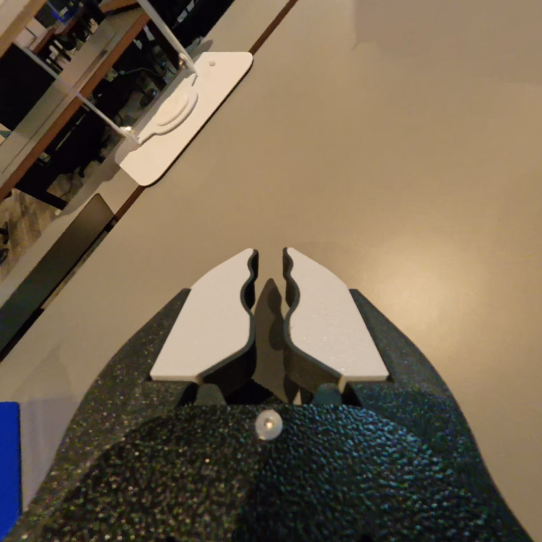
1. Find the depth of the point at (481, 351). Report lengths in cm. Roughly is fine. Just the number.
11
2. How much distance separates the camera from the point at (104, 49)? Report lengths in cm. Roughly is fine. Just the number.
113
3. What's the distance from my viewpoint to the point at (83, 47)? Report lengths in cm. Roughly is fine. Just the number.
140
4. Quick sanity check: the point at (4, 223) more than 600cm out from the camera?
nope
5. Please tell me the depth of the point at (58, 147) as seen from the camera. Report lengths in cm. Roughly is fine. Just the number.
134
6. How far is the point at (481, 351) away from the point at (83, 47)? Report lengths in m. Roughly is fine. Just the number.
2.29
